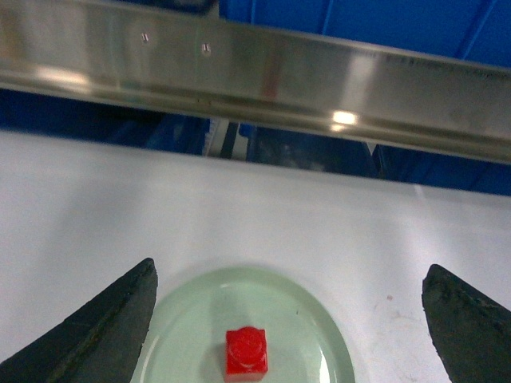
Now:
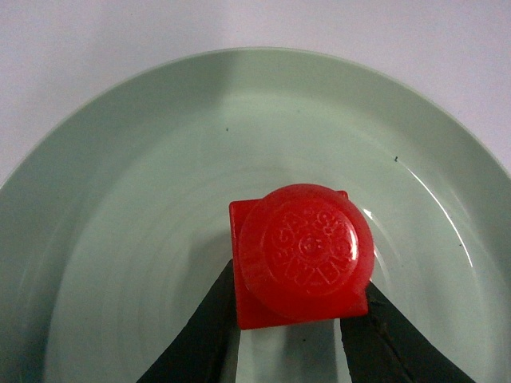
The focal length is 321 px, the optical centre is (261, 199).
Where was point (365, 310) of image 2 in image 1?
on the gripper
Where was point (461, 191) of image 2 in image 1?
[321, 328]
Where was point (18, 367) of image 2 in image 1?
out of view
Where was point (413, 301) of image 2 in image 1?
[299, 376]
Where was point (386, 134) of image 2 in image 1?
[293, 301]
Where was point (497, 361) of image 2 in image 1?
out of view
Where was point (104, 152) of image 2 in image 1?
[177, 305]
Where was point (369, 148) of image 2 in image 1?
[285, 307]
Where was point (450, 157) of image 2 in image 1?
[317, 313]
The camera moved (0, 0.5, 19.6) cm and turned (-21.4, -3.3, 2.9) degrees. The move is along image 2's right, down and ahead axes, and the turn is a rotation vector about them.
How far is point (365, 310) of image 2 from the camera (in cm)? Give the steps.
Same point in image 1: it moves with the camera, so can't triangulate
Estimated depth ≈ 7.6 cm
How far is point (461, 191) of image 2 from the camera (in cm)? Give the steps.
Same point in image 1: (321, 328)
Lens distortion: small
Without the rotation = (321, 328) rotated by (21.4, 3.3, -2.9) degrees = (339, 199)
Shift in x = 339 - 461 = -122 px
Pixels from centre = 339 - 261 = 78 px
Depth = (focal length · move right - pixels from centre · move ahead) / shift = (321 · 0 - 78 · 19.6) / (-122) = (0 - 1528.8) / (-122) = -1528.8 / (-122) = 12.5 cm
